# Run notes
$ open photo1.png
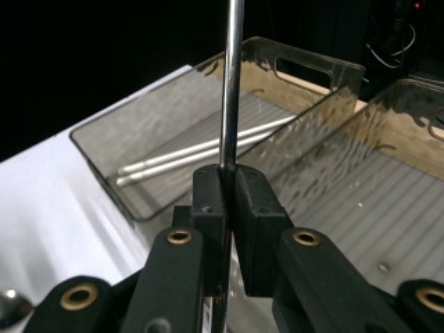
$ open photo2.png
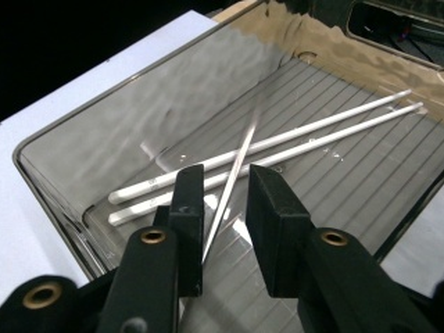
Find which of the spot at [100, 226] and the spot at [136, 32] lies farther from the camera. It would be the spot at [136, 32].
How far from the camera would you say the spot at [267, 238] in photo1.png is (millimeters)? Close to 73 millimetres.
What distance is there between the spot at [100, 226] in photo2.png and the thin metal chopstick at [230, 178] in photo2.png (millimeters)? ~96 millimetres
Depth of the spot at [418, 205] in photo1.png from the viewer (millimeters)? 272 millimetres or so.
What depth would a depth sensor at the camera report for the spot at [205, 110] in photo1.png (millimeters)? 395 millimetres or so.
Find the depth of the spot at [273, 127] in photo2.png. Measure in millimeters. Looks like 243 millimetres.
